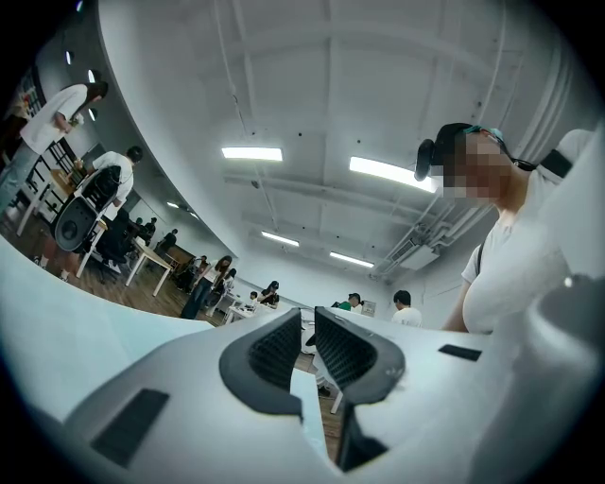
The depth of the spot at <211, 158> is 283.7 cm.
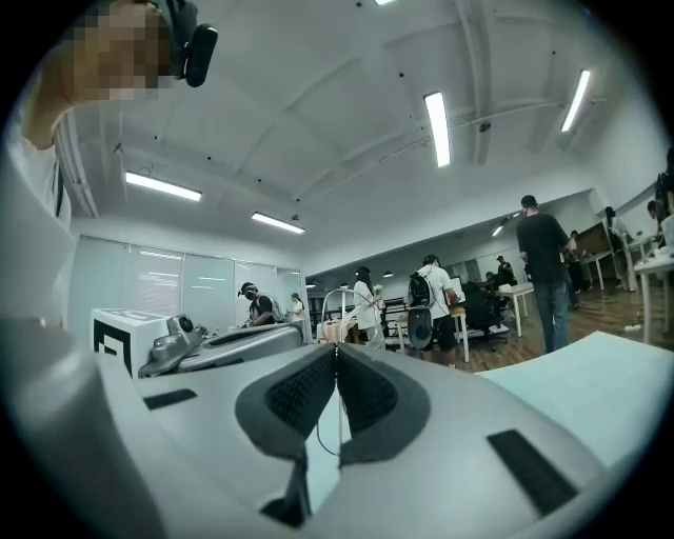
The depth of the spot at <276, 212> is 365.0 cm.
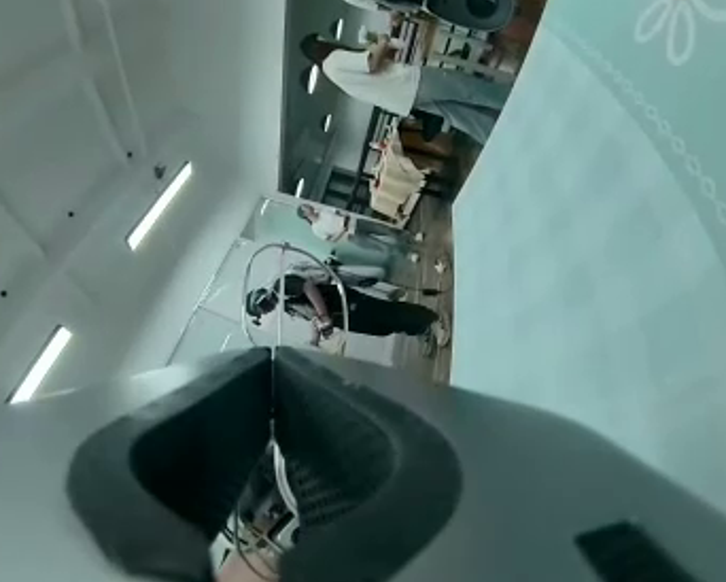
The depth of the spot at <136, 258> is 341.2 cm.
